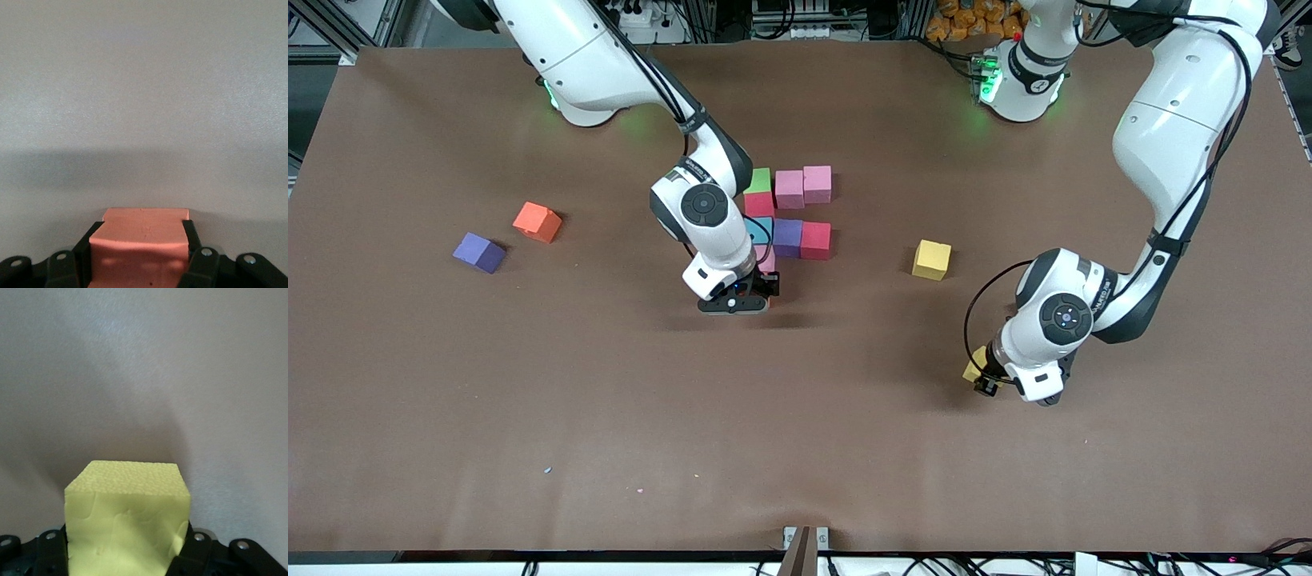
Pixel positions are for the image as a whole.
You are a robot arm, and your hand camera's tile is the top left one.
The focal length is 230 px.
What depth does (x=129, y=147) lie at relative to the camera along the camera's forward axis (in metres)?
0.175

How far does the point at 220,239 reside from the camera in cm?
16.7

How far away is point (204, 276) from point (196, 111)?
110 millimetres

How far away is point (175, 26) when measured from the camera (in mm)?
168

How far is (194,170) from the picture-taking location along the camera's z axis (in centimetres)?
16.9

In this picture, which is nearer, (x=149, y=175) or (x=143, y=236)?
(x=143, y=236)

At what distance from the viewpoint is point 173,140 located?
0.170 metres

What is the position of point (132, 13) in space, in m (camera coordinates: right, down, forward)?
(-0.008, -0.097, 0.172)

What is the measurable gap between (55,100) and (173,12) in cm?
11.0

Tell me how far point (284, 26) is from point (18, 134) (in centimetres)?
21.4

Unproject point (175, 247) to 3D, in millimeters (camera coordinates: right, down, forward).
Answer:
(16, 51, 114)

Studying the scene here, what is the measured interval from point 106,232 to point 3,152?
0.377ft

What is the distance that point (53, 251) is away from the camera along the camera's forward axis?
0.186m

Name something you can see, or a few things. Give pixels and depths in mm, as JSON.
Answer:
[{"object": "orange block", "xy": [140, 248], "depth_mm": 115}]

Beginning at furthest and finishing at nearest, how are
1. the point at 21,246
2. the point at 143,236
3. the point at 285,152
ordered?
the point at 21,246
the point at 285,152
the point at 143,236

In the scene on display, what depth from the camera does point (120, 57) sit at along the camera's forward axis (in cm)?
17.4

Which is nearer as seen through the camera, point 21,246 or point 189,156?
point 189,156

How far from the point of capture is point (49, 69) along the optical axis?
0.183 meters
